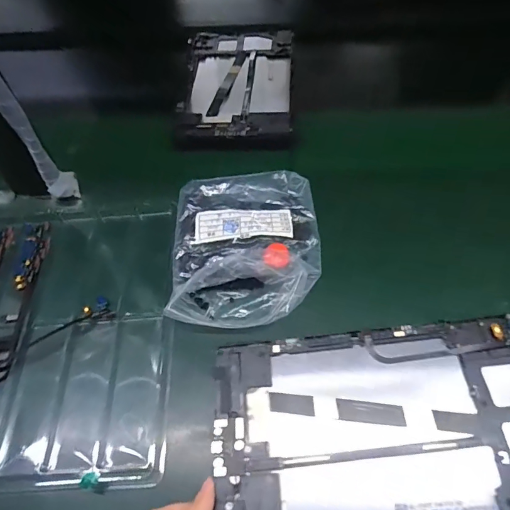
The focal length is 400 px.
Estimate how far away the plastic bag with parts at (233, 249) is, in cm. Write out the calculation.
Edges: (172, 249), (320, 249)
True size ≈ 14.6 cm
Size in the image = 320 - 172 = 148 px
Depth = focal length · true size / size in the image = 400 · 14.6 / 148 = 39.5 cm
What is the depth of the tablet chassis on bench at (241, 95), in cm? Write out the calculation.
Edges: (177, 108), (292, 108)
True size ≈ 15.4 cm
Size in the image = 292 - 177 = 115 px
Depth = focal length · true size / size in the image = 400 · 15.4 / 115 = 53.6 cm
